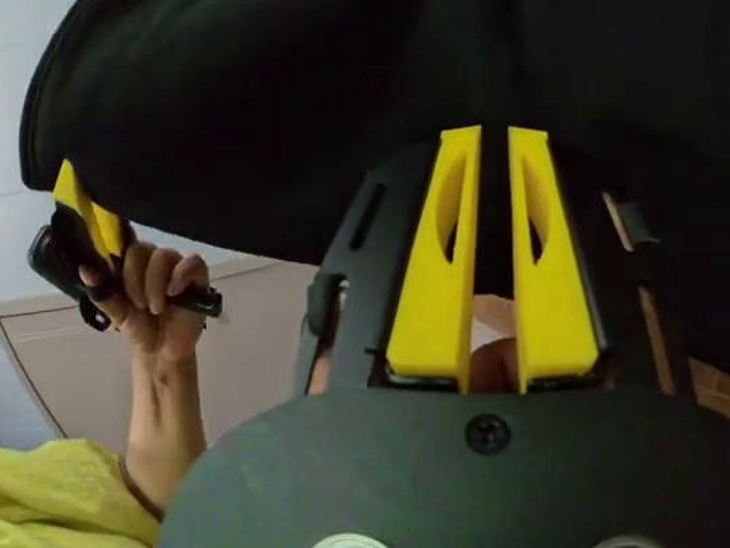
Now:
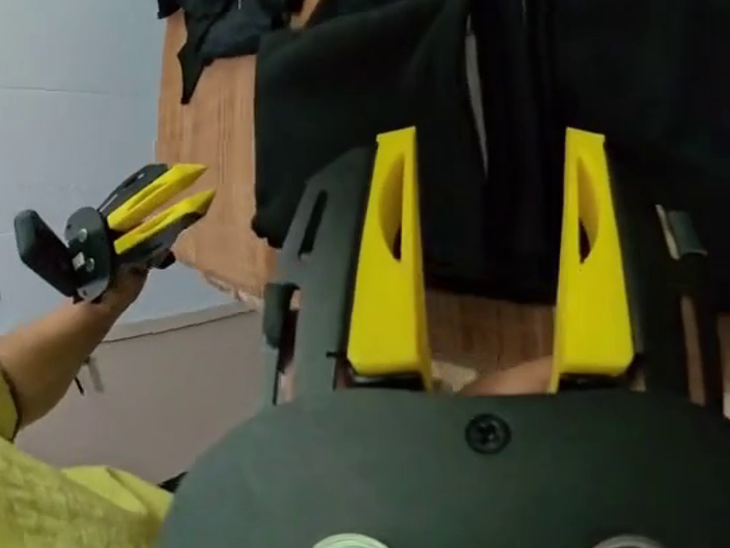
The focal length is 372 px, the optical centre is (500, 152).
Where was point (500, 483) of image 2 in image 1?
on the gripper
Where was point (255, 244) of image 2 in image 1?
hidden
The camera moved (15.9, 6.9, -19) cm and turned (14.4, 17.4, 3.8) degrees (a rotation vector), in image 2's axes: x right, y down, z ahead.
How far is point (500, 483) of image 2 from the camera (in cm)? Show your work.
Same point in image 1: it moves with the camera, so can't triangulate
Depth ≈ 3.9 cm
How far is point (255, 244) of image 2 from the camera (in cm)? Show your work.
Same point in image 1: hidden, so can't triangulate
Depth ≈ 48.4 cm
